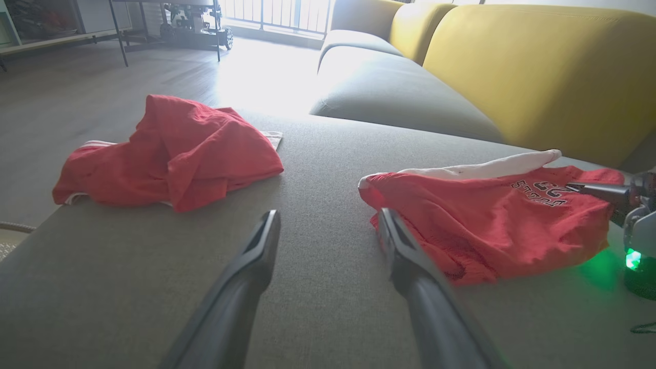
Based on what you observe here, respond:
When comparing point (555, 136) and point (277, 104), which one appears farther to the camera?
point (277, 104)

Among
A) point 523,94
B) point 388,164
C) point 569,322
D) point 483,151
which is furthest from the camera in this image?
point 523,94

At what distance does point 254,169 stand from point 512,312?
10.85 inches

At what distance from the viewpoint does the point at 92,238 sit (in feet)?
0.701

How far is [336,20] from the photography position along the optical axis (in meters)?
2.401

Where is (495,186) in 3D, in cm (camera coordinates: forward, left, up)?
(29.1, -19.8, -1.2)

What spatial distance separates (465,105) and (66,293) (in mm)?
981

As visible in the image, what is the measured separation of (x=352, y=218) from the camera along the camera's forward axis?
0.261m

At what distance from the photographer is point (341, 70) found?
3.072 ft

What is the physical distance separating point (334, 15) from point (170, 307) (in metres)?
2.763

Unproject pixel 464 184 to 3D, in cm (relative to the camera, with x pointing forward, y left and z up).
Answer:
(27.1, -14.9, -0.8)

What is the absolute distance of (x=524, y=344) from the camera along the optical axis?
0.191m

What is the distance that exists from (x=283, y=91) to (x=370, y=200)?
1631 millimetres

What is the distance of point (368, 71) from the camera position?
960mm

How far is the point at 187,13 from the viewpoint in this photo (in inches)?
90.94

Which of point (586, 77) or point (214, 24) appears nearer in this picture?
point (586, 77)

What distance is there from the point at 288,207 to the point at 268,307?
0.326ft

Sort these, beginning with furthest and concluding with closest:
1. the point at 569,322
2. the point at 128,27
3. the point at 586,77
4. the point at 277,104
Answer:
the point at 128,27, the point at 277,104, the point at 586,77, the point at 569,322

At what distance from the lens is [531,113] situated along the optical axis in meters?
0.662

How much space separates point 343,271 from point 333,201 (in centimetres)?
8.5

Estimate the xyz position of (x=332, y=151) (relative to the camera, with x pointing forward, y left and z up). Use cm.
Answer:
(36.7, -0.8, 3.7)

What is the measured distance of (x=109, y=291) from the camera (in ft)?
0.598

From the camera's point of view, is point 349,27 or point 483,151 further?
point 349,27
